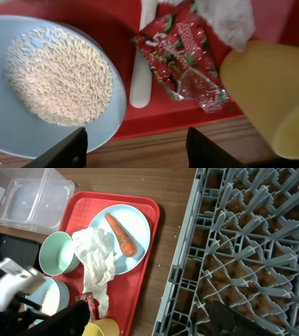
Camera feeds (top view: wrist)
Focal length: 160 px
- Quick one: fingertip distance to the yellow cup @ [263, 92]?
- 3.8 in
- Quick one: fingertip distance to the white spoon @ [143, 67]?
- 3.0 in
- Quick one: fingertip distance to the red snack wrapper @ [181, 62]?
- 3.3 in
